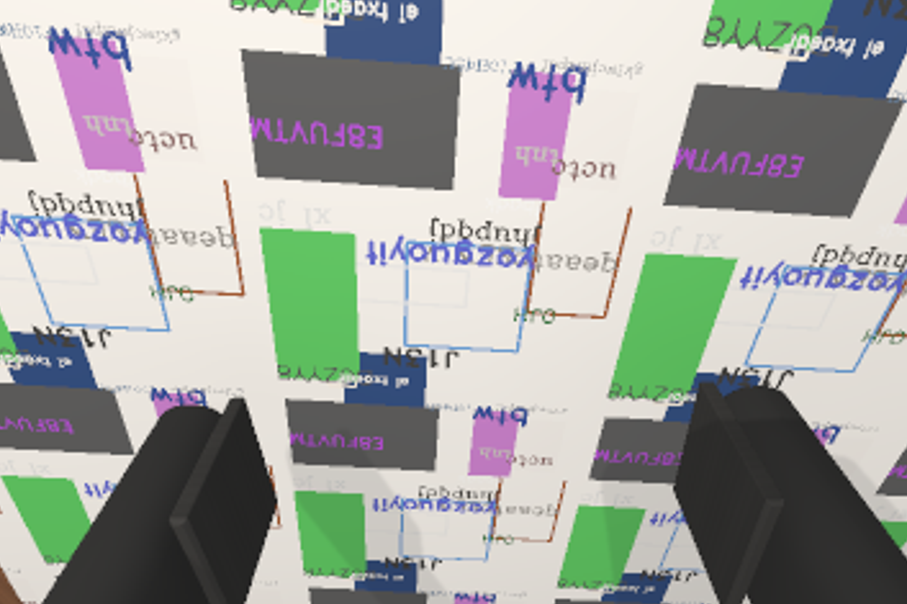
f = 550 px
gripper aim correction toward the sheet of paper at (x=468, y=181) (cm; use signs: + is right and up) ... [0, 4]
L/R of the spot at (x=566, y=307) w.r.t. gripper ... right
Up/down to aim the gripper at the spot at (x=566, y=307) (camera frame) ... up
